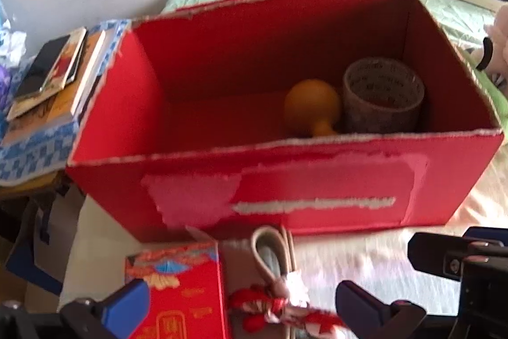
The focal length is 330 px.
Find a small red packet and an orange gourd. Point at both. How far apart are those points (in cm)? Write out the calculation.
Small red packet: at (182, 313), depth: about 22.7 cm
Orange gourd: at (311, 104), depth: about 28.9 cm
Gap in the image plane: about 20.0 cm
Depth gap = 28.9 - 22.7 = 6.2 cm
Straight-line distance = sqrt(gap in the image plane^2 + depth gap^2) = sqrt(20.0^2 + 6.2^2) = 20.9 cm
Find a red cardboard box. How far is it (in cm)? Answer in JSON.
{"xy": [280, 193], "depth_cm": 21.8}
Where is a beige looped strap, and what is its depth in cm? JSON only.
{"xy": [271, 250], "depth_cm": 24.5}
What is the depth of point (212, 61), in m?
0.337
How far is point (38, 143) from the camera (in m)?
0.442
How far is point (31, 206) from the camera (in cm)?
86.0
